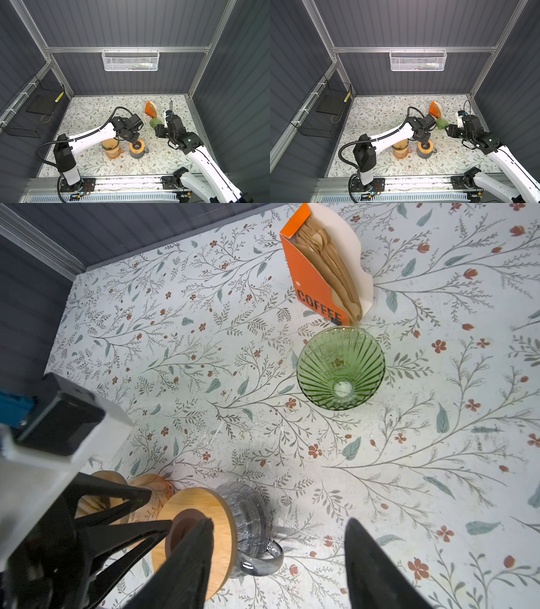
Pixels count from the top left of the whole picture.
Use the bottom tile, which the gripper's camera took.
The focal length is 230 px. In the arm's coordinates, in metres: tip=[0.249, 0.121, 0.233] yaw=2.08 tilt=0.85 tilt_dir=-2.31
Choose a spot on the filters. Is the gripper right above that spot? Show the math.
Filters: at (330, 273)
Spot straight below the gripper: (335, 497)
Offset right in the picture ≈ 0.026 m (as if seen from straight overhead; perspective puts the point's pixel left of the landing spot)
Offset up in the picture ≈ 0.250 m
Picture right, in the arm's axes = (cos(yaw), sin(yaw)) = (cos(2.08), sin(2.08)) = (-0.487, 0.873)
Picture up, in the arm's axes = (-sin(yaw), cos(yaw)) = (-0.873, -0.487)
Move = offset right · picture right + offset up · picture up = 0.026 · (-0.487, 0.873) + 0.250 · (-0.873, -0.487) = (-0.231, -0.099) m
New position = tip + move = (0.249, 0.121) + (-0.231, -0.099) = (0.018, 0.022) m
Distance to move = √((-0.231)² + (-0.099)²) = 0.251 m
Lined up (within 0.02 m)? 0.251 ≥ 0.02, so no
